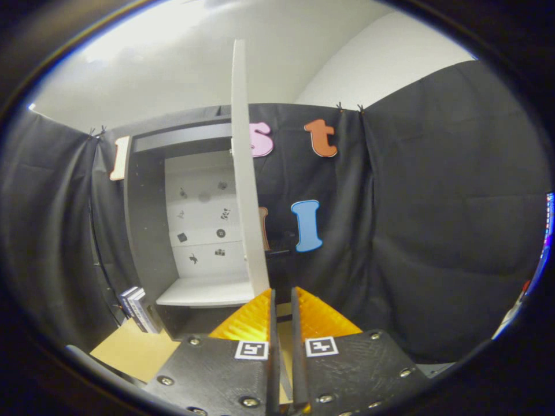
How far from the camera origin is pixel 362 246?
1032mm

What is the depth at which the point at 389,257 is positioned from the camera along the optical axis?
35.29 inches

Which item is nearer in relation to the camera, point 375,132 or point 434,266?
point 434,266

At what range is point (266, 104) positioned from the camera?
0.948 m

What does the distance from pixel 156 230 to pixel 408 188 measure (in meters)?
1.124

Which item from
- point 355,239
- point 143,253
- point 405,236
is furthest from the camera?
point 355,239

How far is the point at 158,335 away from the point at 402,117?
5.542ft

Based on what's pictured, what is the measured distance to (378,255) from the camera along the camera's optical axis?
3.236 ft

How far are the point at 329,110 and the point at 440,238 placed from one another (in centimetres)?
102.0

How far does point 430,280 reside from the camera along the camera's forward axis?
0.607 meters

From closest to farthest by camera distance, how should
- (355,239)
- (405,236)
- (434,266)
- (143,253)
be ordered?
1. (143,253)
2. (434,266)
3. (405,236)
4. (355,239)

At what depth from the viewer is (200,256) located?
739 millimetres

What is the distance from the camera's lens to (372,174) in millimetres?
1009

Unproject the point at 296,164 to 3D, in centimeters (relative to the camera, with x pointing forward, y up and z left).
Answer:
(95.5, 26.0, -9.9)

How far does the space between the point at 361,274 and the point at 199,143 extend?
1.191 metres

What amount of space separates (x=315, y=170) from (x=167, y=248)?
83.3cm

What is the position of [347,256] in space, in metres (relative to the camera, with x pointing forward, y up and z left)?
(1.018, -0.320, -0.409)

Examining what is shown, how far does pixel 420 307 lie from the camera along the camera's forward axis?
24.75 inches

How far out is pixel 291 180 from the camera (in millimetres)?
949

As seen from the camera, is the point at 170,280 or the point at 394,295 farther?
the point at 394,295

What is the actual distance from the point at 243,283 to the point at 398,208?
843 millimetres

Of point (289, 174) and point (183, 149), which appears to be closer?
point (183, 149)

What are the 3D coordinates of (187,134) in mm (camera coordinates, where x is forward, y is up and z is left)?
(508, 268, 283)
